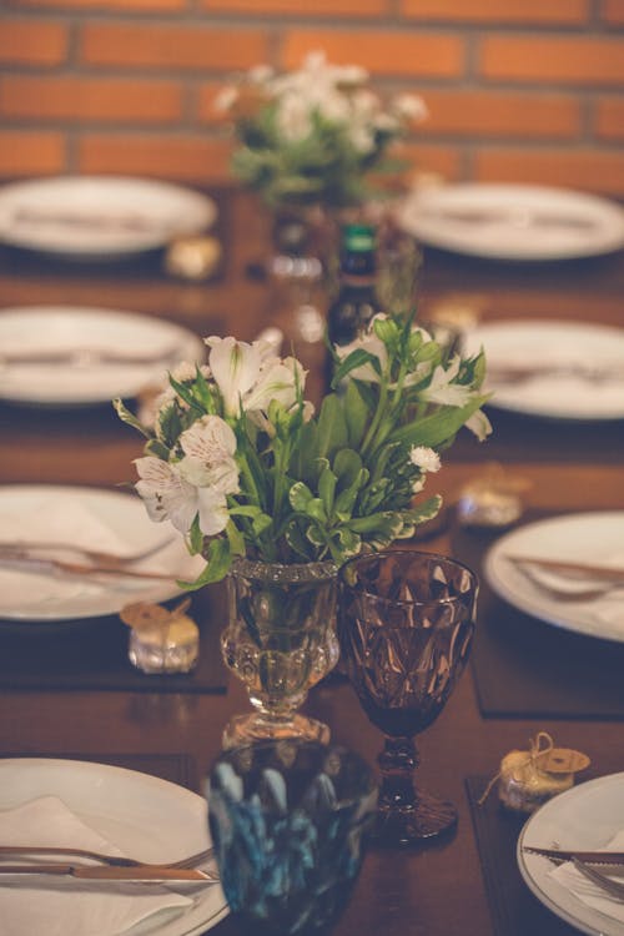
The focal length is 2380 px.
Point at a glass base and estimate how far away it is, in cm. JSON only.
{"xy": [272, 729], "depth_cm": 142.2}
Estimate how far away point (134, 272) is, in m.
2.475
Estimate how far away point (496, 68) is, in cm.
335.1
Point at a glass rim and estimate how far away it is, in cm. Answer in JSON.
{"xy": [404, 599], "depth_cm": 140.7}
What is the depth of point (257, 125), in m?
2.459
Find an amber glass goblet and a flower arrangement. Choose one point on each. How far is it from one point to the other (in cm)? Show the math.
Amber glass goblet: pixel (406, 668), depth ≈ 135.3 cm
Flower arrangement: pixel (298, 453), depth ≈ 137.2 cm
Offset across the image ≈ 13.7 cm
Depth offset = 137.2 − 135.3 = 1.9 cm
Straight-line distance = √(offset across the image² + depth offset²) = √(13.7² + 1.9²) = 13.8 cm
